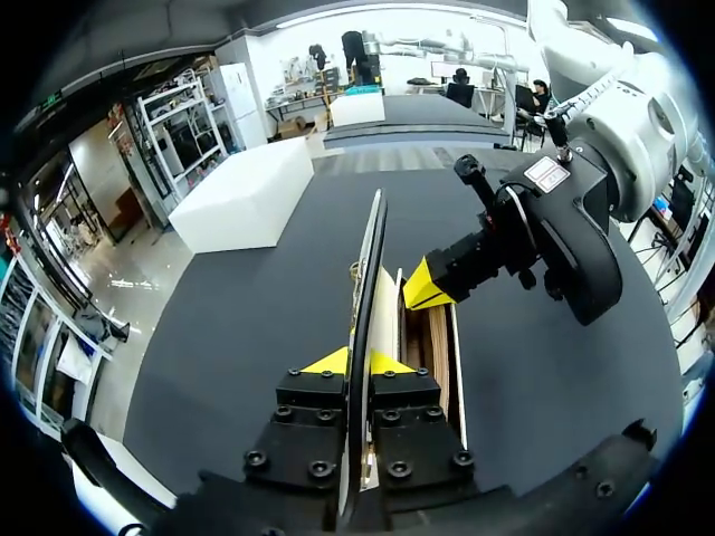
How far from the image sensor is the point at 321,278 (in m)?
0.443

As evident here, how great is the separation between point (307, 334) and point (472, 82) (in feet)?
17.172

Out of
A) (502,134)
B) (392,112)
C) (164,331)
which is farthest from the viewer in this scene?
(392,112)

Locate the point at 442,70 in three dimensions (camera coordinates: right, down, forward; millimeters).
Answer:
(1684, -3834, 3220)

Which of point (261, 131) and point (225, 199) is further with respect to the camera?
point (261, 131)

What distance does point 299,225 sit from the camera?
1.902ft

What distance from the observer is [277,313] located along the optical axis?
15.82 inches

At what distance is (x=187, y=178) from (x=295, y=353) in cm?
350.4

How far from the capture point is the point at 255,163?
58.2 centimetres

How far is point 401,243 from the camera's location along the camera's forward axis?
475 millimetres

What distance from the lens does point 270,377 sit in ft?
1.041

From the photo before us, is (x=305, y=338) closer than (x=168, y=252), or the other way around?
(x=305, y=338)

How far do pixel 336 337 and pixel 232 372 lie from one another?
0.190 metres

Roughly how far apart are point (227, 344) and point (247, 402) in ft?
0.400

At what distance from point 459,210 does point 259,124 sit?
16.870ft

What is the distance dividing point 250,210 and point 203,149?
370.9 cm

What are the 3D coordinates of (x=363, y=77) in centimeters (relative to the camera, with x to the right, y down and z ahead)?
(12.0, -345.9, 332.2)

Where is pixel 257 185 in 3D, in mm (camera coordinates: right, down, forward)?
(-215, -173, 459)

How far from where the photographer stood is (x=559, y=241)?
97 mm

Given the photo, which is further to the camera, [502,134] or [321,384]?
[502,134]

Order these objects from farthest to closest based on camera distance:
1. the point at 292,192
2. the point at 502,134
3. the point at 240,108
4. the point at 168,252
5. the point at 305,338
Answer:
the point at 240,108
the point at 168,252
the point at 502,134
the point at 292,192
the point at 305,338

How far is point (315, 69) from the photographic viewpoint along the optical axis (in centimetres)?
390.3

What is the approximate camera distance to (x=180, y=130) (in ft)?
7.368
